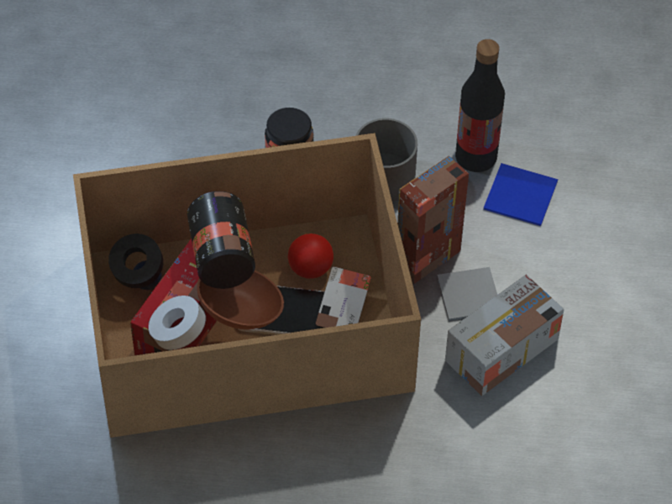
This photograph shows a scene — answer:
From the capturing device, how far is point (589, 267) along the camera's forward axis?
272.2cm

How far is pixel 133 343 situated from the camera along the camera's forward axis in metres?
2.585

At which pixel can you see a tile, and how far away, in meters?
[521, 194], 2.788 meters

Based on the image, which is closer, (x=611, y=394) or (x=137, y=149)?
(x=611, y=394)

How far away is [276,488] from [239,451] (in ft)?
0.236

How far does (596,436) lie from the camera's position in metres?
2.567

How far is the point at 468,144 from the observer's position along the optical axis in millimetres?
2771

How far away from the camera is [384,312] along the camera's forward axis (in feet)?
8.767

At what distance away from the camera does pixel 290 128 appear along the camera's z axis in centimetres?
270.6

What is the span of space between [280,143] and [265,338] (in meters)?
0.358

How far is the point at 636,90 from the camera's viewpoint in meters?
2.907

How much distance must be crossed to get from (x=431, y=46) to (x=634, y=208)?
0.405 m

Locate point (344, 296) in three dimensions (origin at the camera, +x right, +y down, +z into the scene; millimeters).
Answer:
(12, 59, 2661)

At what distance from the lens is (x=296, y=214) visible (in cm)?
273.8

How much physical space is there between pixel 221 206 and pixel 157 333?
7.26 inches

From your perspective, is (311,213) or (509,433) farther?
(311,213)

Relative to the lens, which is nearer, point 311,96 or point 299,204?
point 299,204

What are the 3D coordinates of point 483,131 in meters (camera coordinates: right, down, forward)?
(0.203, -0.166, 2.741)
